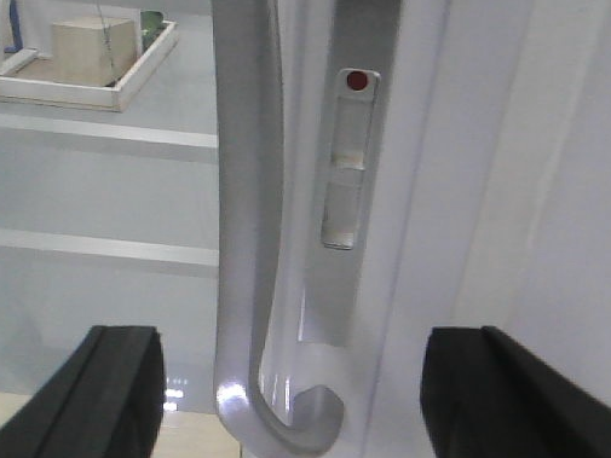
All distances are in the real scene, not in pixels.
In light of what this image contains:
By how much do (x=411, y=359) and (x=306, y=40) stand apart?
0.599ft

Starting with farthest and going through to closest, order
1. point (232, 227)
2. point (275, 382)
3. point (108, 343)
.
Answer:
point (275, 382)
point (232, 227)
point (108, 343)

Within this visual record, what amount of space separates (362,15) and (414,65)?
0.101 feet

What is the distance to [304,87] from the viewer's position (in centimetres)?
25.5

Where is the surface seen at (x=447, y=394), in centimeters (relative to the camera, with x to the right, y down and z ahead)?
(2.4, 2.8, 10.2)

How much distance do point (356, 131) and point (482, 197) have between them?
0.227 ft

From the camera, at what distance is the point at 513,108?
261mm

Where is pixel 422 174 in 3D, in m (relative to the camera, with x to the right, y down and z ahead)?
(0.054, -0.025, 0.276)

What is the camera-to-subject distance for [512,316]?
0.32 meters

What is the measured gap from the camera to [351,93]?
0.836ft

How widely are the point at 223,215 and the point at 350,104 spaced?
74 millimetres

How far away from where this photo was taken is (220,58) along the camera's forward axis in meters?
0.20

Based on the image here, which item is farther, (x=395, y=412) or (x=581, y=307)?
(x=395, y=412)

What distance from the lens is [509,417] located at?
0.09 meters

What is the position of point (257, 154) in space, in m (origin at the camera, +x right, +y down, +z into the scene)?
(-0.018, -0.027, 0.217)

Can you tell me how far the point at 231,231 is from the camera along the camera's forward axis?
235 mm

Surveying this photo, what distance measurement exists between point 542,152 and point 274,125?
0.434 ft

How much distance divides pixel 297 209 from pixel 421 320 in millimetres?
94

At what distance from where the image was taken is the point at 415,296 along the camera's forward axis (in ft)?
1.02

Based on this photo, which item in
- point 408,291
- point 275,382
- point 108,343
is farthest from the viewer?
point 275,382

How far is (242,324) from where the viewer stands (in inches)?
10.12

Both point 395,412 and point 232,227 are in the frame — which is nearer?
point 232,227
